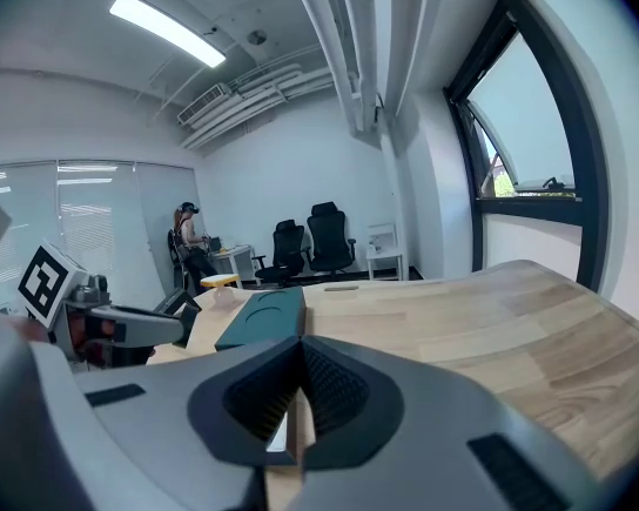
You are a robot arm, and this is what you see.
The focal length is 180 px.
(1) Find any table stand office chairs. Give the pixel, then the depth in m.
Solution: <328, 239>, 2.44 metres
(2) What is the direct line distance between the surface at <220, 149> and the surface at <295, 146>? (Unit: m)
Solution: approximately 1.49 metres
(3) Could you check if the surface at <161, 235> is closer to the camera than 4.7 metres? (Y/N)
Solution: Y
